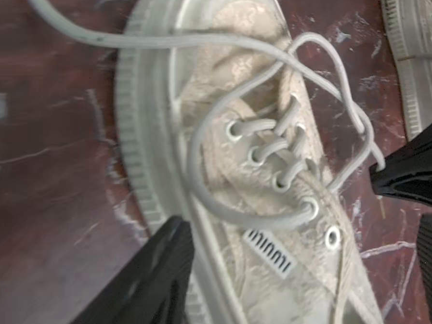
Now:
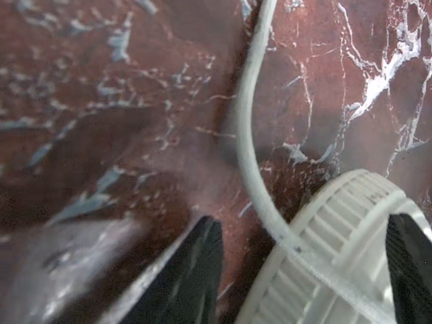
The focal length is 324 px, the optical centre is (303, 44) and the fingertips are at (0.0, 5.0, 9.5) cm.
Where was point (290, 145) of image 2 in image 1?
out of view
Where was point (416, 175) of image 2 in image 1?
[332, 0]
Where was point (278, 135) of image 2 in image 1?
out of view
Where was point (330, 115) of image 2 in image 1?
out of view
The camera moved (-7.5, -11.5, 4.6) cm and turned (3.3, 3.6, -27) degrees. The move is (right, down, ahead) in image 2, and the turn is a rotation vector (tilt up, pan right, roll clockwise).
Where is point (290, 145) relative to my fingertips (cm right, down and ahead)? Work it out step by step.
Same point in image 1: out of view, so can't triangulate
Depth by eye ≈ 13.6 cm
Right of the camera ≈ -0.5 cm
Down from the camera ≈ 4.0 cm
Offset = (right, down, depth) - fingertips = (-0.5, 4.0, 13.6) - (0.0, 5.0, 9.5) = (-0.5, -1.0, 4.1) cm
Between the fingers? no
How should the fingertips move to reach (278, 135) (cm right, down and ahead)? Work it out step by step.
Same point in image 1: out of view, so can't triangulate
Depth by eye ≈ 12.9 cm
Right of the camera ≈ -1.0 cm
Down from the camera ≈ 3.4 cm
Offset = (right, down, depth) - fingertips = (-1.0, 3.4, 12.9) - (0.0, 5.0, 9.5) = (-1.0, -1.6, 3.4) cm
Between the fingers? no
